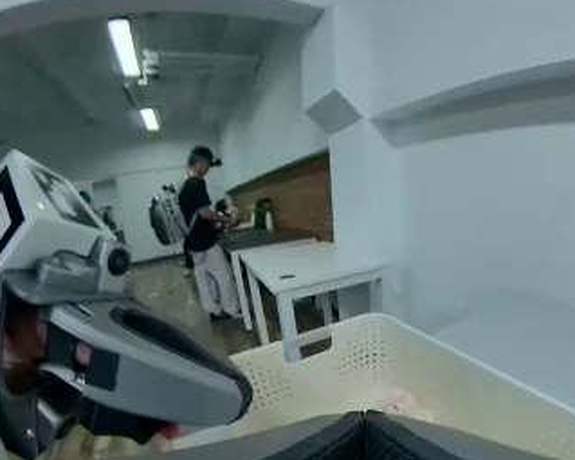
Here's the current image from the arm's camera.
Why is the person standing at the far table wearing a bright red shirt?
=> The shirt that person is wearing is actually black, not bright red.
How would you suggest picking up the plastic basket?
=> Grip it by the handle openings in its sides and lift it evenly so that nothing inside tips out.
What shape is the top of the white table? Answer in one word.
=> Rectangular
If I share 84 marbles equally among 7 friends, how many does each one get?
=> Each friend gets 12 marbles, because 84 divided by 7 is 12.
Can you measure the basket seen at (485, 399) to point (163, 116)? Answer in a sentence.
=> The estimated distance from point (163, 116) to the basket seen at (485, 399) is 5.955 meters.
